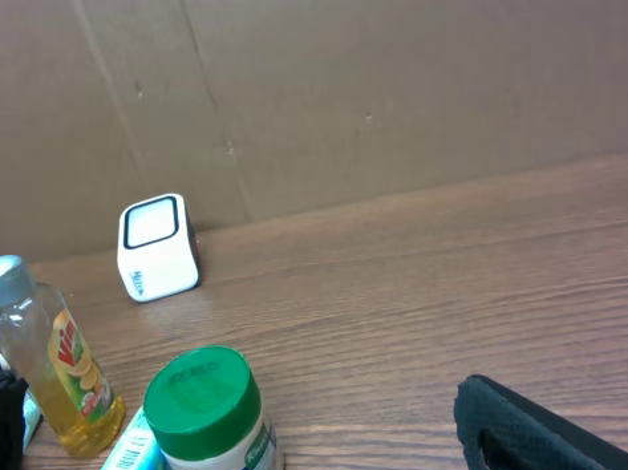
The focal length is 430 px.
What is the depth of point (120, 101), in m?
0.61
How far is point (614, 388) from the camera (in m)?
0.27
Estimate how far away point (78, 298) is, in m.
0.59
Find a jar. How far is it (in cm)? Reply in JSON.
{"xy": [203, 405], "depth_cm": 23.7}
